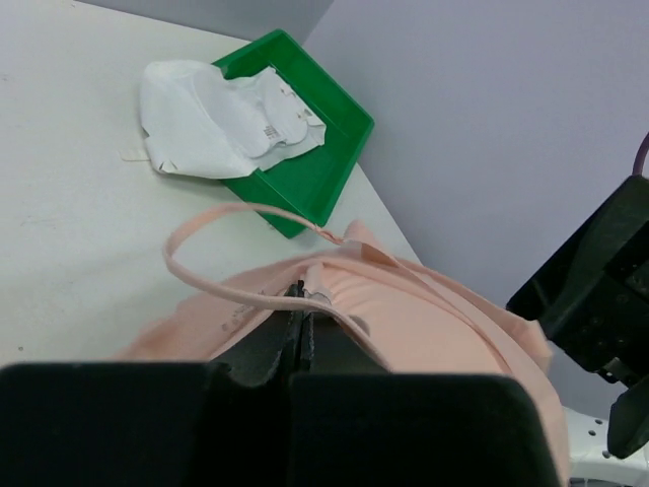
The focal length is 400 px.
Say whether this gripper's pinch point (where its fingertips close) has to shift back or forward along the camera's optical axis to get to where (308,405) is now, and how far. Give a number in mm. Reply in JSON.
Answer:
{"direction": "back", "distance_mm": 117}

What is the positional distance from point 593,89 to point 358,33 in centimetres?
42.2

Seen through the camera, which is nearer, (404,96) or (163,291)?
(163,291)

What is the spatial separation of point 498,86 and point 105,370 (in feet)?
2.40

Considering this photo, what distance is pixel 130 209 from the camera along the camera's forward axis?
41.5 centimetres

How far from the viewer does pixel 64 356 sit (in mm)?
314

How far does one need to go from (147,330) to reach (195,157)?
19.6 cm

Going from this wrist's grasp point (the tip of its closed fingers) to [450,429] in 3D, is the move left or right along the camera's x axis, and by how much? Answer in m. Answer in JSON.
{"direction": "right", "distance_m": 0.016}

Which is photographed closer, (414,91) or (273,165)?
(273,165)

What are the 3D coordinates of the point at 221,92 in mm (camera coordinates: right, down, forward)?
(-133, -201, 519)

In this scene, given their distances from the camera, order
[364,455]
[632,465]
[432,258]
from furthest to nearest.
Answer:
[432,258], [632,465], [364,455]

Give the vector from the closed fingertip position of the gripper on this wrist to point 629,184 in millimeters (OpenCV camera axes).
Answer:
(167, -50, 57)

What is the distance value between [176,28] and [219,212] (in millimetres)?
349

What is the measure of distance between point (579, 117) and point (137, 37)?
65.4 centimetres

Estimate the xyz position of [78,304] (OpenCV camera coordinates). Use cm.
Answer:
(-21.0, 5.1, 33.9)

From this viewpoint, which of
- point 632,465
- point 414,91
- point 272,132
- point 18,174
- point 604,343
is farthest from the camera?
point 414,91

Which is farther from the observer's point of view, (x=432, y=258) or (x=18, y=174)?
(x=432, y=258)

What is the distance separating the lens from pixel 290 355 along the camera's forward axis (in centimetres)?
8.3

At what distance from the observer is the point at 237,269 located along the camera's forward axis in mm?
466

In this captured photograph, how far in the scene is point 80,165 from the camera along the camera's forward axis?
0.40 metres

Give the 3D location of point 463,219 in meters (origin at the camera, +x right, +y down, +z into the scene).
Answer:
(0.258, -0.048, 0.725)

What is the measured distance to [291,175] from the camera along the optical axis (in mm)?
621

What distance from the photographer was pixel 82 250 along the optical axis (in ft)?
1.19

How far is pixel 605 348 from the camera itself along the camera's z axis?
8.89 inches

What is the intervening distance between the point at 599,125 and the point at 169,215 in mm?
608

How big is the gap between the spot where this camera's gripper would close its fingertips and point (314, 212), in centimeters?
41.1

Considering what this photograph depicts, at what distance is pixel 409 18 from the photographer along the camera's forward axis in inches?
27.67
